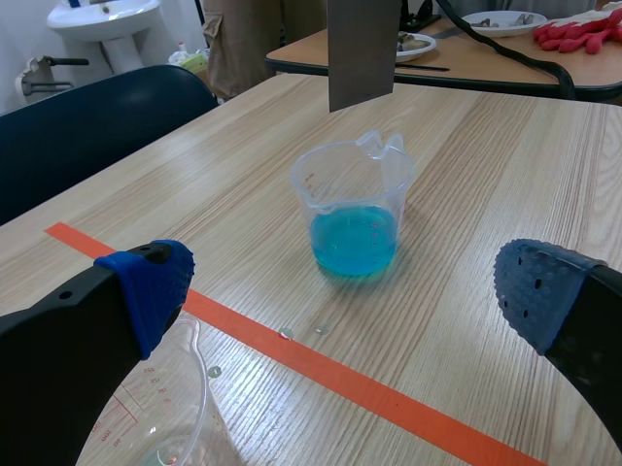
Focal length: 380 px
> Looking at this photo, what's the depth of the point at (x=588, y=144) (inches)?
About 18 in.
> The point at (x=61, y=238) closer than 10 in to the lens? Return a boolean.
False
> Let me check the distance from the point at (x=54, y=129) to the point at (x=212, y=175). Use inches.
About 11 in.
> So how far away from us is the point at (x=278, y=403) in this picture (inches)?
About 10 in.
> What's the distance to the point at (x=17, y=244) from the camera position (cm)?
About 41 cm.
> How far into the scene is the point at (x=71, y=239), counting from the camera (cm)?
About 41 cm.
